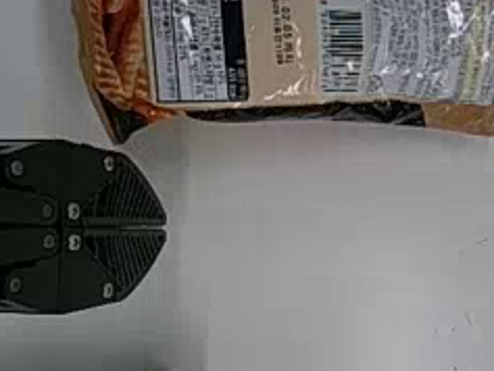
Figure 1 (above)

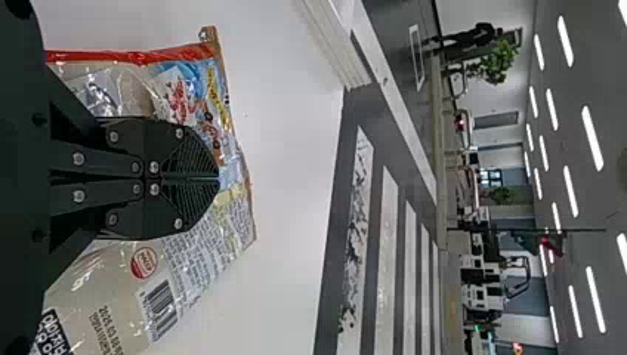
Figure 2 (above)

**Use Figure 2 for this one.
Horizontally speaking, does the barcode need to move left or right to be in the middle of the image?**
right

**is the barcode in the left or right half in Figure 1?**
right

